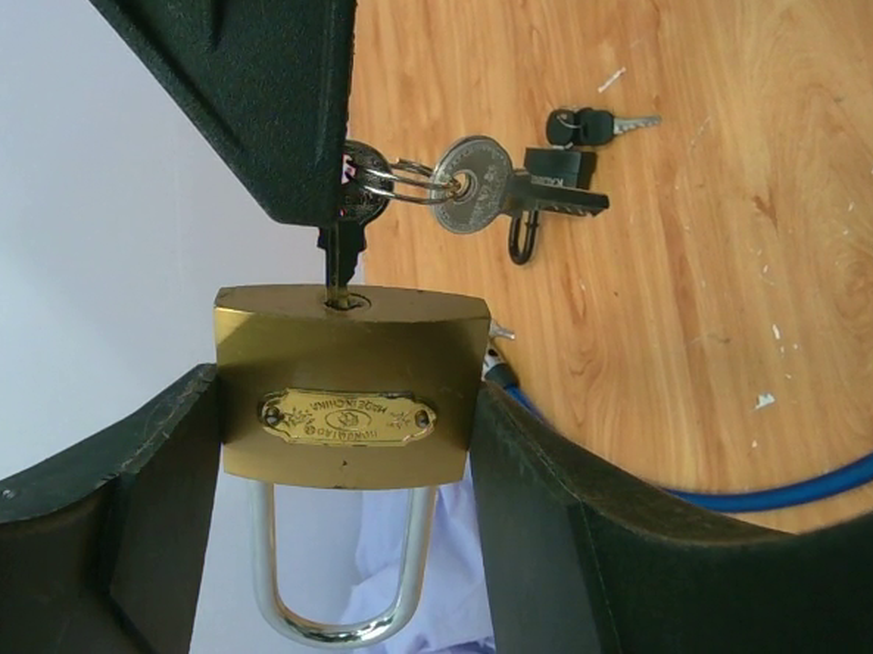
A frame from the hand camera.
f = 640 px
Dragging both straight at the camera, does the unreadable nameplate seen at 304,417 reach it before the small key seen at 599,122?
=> Yes
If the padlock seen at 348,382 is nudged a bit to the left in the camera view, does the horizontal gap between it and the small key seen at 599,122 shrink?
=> No
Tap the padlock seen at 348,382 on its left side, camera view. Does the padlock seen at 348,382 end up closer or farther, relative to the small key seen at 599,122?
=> Closer
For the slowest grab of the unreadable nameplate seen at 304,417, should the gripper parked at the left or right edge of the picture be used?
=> Right
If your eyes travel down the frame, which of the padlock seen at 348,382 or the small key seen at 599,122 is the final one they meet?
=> The padlock
